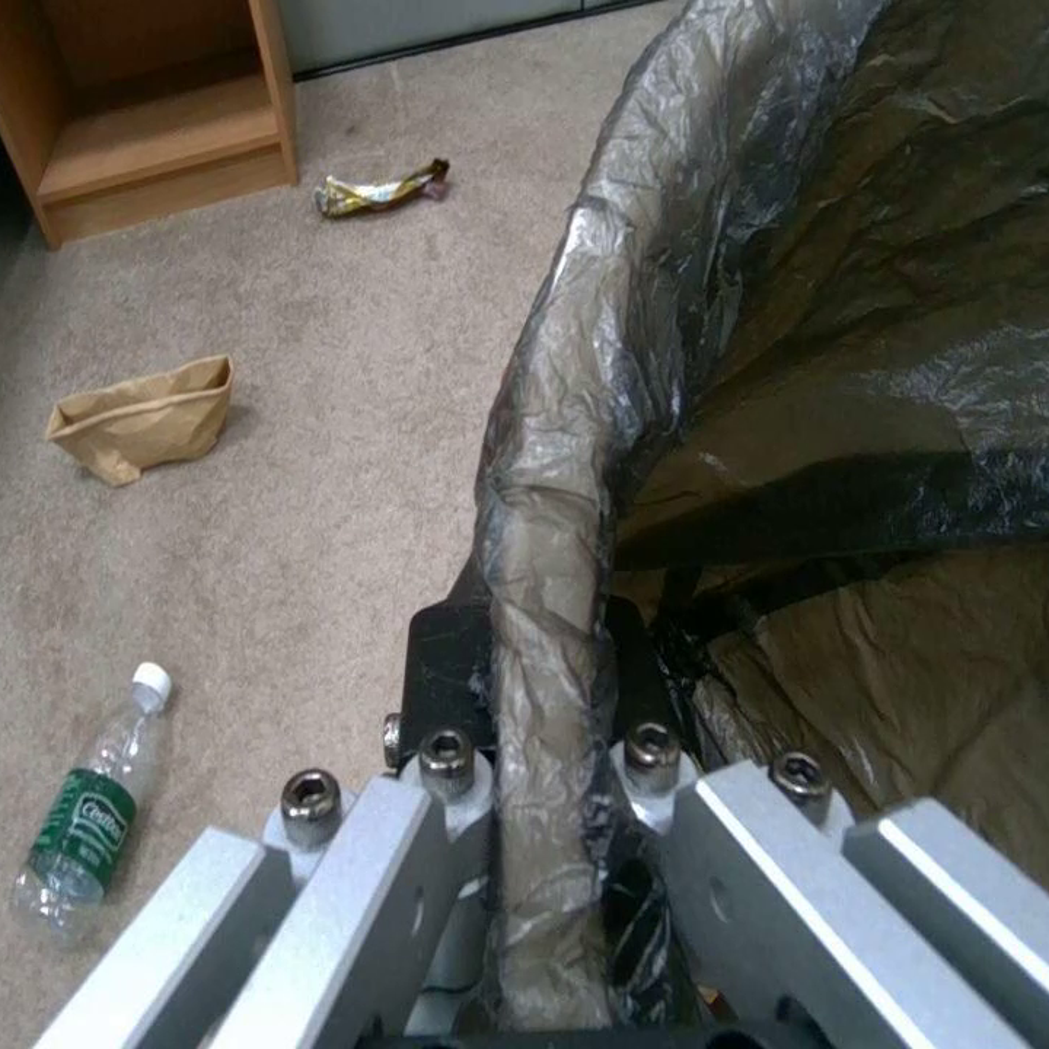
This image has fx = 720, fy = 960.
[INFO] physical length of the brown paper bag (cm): 17.2
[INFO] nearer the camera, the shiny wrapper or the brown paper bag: brown paper bag
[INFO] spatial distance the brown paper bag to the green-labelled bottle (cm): 33.2
